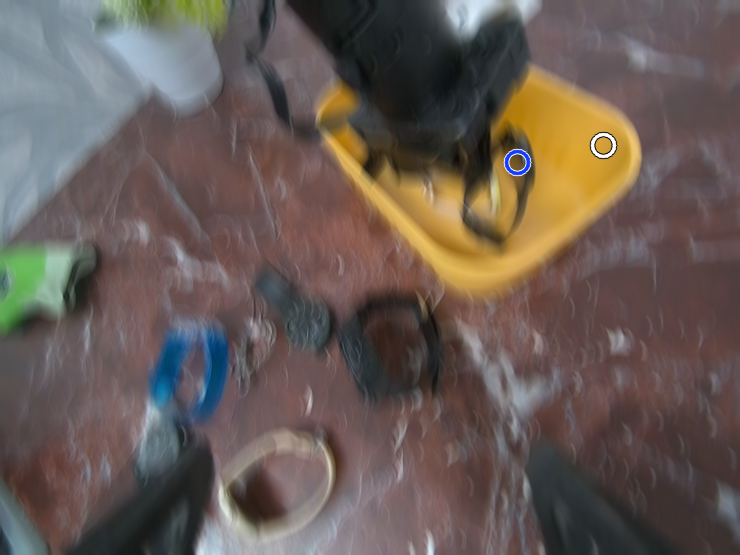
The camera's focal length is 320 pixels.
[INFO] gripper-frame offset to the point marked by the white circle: right by 170 mm / up by 59 mm / forward by 186 mm
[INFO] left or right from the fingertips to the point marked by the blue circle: right
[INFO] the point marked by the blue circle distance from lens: 242 mm
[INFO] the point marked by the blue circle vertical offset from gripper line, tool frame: up by 48 mm
